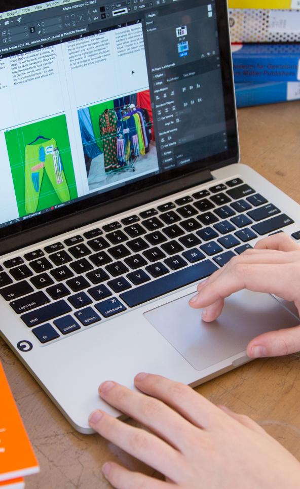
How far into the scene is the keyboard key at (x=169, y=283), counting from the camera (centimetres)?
About 81.0 centimetres from the camera.
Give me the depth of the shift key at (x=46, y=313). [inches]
Roughly 30.5 inches from the viewpoint.
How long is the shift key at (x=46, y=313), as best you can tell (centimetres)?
Roughly 3.9 centimetres.
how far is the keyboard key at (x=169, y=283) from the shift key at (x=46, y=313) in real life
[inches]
Approximately 4.3 inches.
